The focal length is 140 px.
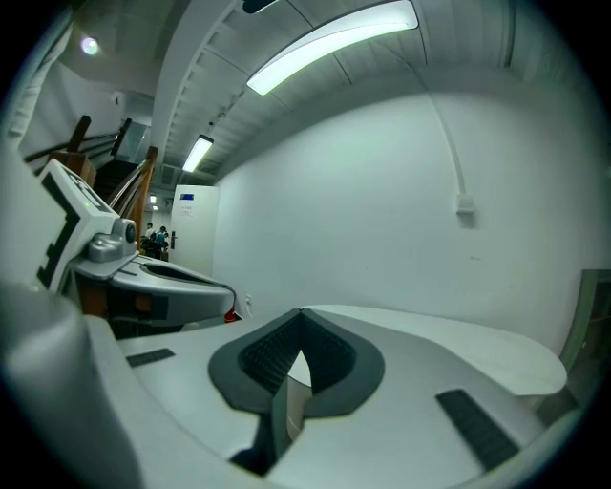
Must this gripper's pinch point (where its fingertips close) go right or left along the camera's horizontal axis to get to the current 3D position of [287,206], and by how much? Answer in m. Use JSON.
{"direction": "left", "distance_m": 0.138}

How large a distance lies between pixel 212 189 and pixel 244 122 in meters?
1.49

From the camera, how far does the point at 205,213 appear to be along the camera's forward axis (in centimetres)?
239.9

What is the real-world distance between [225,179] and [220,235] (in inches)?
39.57

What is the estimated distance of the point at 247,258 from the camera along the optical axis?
1.57 m

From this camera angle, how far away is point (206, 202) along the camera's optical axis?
2402mm

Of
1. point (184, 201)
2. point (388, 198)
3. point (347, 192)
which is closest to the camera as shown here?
point (388, 198)

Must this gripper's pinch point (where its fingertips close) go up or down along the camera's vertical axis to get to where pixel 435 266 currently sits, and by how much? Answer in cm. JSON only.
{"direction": "down", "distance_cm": 7.3}

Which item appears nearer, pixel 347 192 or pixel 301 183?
pixel 347 192

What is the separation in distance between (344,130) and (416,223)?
832mm

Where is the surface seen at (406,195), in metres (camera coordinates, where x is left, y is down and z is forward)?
(-0.545, -0.247, 0.663)

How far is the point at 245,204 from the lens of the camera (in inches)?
65.87

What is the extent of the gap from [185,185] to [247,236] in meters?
2.05

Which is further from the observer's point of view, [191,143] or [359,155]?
[191,143]

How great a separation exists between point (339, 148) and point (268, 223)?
0.90m

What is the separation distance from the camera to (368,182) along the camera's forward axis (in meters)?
0.80

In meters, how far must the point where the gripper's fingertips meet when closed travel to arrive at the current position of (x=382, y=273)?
0.77

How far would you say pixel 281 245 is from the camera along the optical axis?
1.23 metres

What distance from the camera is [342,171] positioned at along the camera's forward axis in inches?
35.73

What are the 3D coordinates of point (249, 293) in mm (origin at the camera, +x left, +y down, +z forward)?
(624, 593, 1518)

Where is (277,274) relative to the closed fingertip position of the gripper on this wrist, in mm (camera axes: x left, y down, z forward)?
(235, 241, 1133)

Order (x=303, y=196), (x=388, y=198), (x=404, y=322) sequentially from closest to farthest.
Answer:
(x=404, y=322)
(x=388, y=198)
(x=303, y=196)

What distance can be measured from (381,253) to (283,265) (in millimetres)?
777

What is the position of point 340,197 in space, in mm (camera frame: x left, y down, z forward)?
(-233, -290, 909)

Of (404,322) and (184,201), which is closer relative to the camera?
(404,322)

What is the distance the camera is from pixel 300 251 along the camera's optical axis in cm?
109.3

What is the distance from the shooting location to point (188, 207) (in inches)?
89.59
